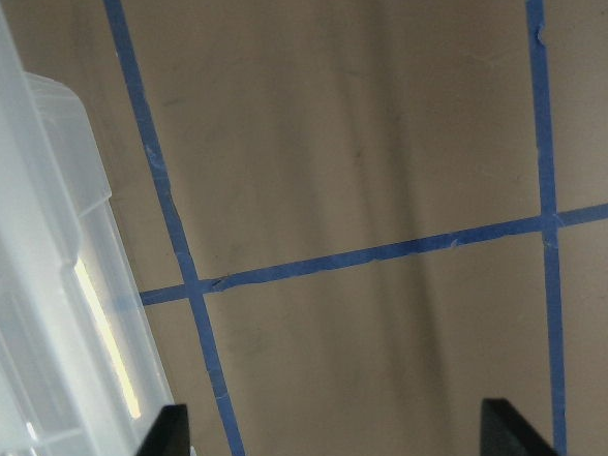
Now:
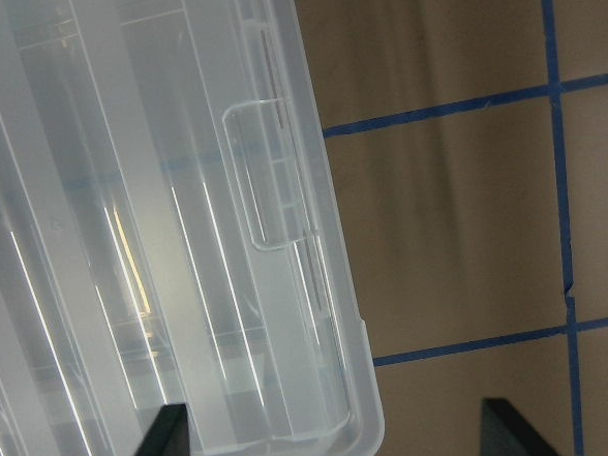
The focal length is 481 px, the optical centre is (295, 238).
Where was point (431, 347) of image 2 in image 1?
out of view
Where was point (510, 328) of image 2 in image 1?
out of view
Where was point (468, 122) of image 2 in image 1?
[430, 265]
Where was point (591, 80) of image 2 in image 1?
[605, 207]
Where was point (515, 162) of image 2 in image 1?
[495, 316]
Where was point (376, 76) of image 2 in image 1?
[297, 206]
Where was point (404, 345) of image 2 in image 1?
out of view
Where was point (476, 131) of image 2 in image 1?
[440, 277]
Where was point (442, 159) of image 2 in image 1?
[393, 313]
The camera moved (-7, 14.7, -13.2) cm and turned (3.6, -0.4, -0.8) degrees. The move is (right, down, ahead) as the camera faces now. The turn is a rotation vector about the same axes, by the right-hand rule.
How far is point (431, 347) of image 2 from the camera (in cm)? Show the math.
In image 1: out of view, so can't triangulate
Depth by eye ~ 50.0 cm
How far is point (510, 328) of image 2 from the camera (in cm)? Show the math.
In image 1: out of view, so can't triangulate
Depth by eye ~ 49.4 cm
